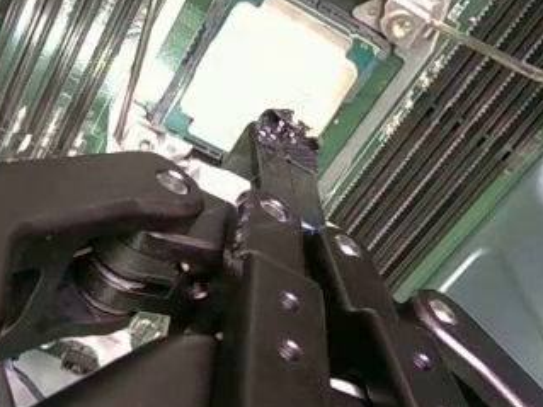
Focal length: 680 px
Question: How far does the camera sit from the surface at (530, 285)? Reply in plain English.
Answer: The depth of the surface at (530, 285) is 20.7 cm.

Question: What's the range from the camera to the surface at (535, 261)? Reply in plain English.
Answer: Looking through the camera, the surface at (535, 261) is about 20.9 cm away.

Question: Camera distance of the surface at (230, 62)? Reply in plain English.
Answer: Seen from the camera, the surface at (230, 62) lies at a depth of 19.5 cm.

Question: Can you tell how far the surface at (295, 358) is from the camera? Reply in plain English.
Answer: Seen from the camera, the surface at (295, 358) lies at a depth of 8.5 cm.

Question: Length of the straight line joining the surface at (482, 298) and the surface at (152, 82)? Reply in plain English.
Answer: The distance separating the surface at (482, 298) and the surface at (152, 82) is roughly 12.6 cm.

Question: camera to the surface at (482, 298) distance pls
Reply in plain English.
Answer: The surface at (482, 298) is at a depth of 22.3 cm.

